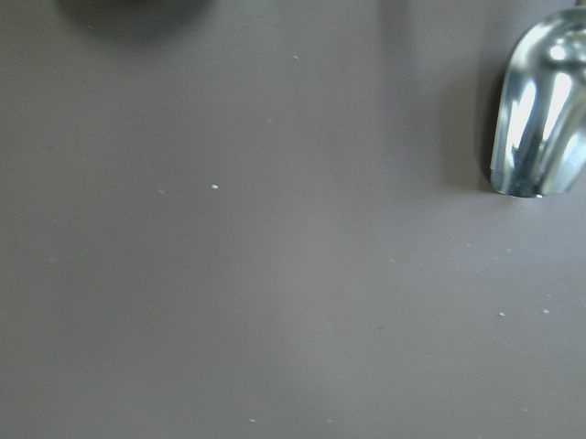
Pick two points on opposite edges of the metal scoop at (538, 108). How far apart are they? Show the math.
True size ~ 13.4 cm
Edges: (538, 23), (538, 196)
Apparent size = 196 - 23 = 173 px
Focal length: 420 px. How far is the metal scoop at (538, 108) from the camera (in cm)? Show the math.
Distance = focal length * true size / apparent size = 420 * 13.4 / 173 = 32.5 cm
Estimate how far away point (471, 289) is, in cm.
36.3
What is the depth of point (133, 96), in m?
0.346
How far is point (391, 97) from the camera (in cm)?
35.7
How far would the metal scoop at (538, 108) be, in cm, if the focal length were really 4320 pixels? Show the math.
Distance = focal length * true size / apparent size = 4320 * 13.4 / 173 = 334.6 cm
